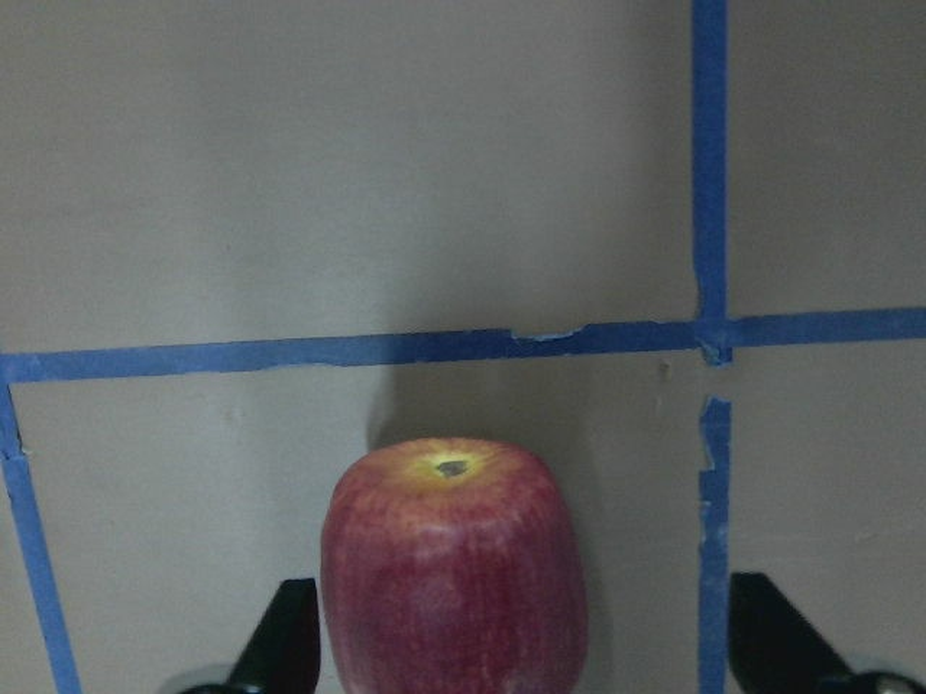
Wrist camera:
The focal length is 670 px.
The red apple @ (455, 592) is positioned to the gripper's left.
